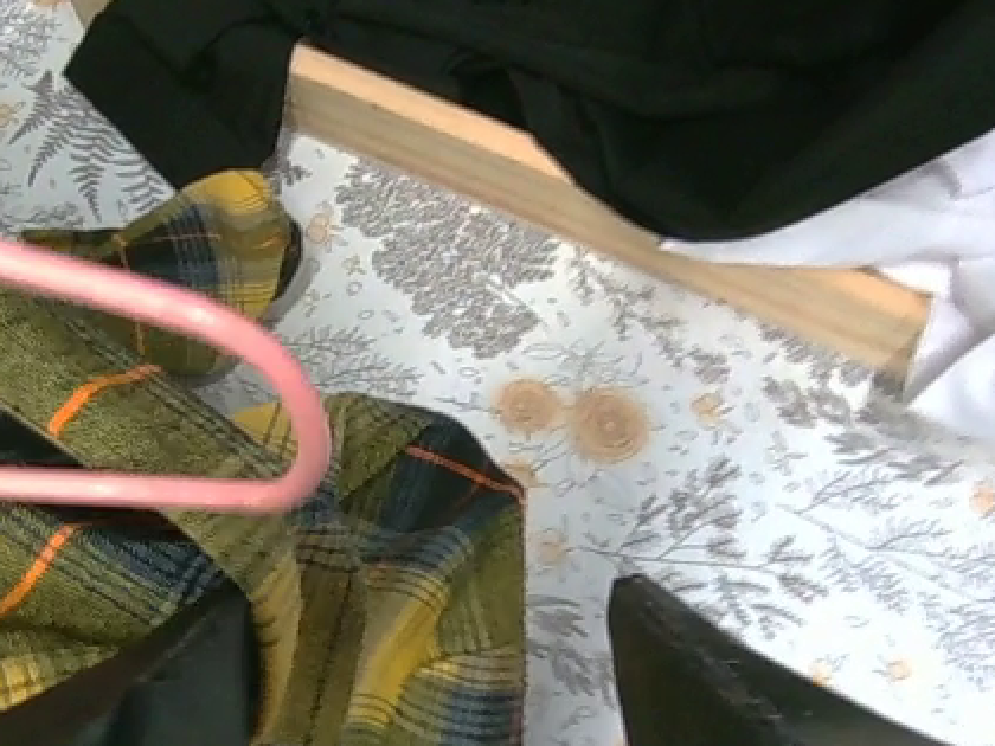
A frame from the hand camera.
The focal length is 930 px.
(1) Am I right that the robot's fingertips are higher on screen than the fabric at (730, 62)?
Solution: no
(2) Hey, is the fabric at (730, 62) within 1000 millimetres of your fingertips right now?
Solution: yes
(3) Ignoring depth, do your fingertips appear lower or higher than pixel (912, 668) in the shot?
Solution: higher
